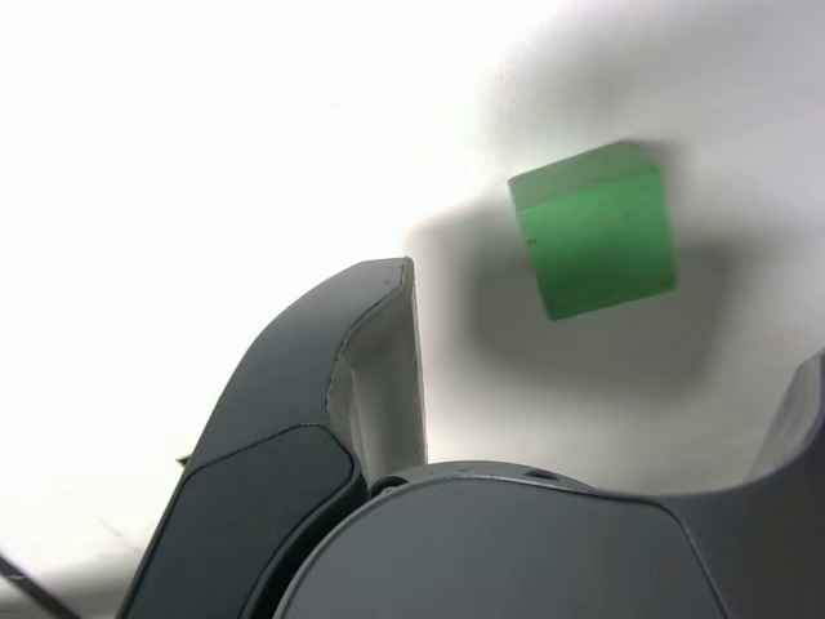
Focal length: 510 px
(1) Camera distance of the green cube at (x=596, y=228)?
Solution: 14.6cm.
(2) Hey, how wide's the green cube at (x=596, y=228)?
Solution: 4.0cm.
